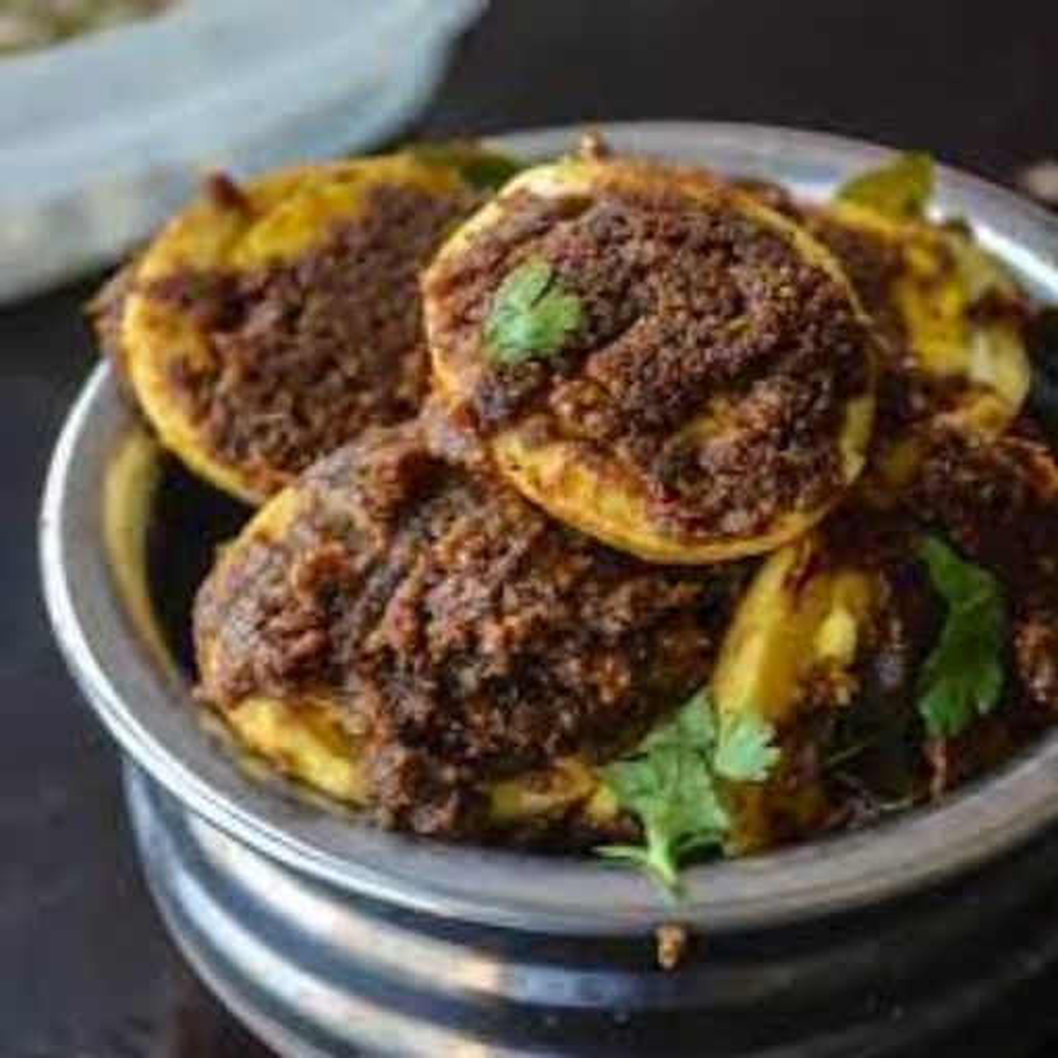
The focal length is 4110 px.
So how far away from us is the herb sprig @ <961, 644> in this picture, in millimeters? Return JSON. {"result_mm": 489}
